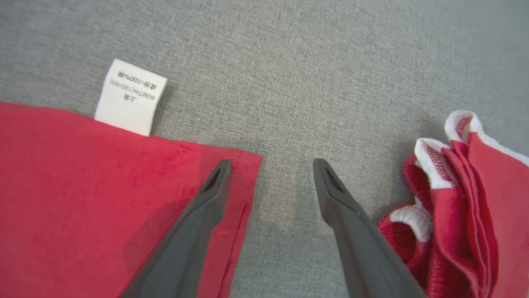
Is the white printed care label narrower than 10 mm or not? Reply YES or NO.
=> NO
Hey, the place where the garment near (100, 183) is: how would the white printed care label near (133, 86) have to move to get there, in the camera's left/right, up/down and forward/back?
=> left 19 mm, then down 47 mm, then forward 3 mm
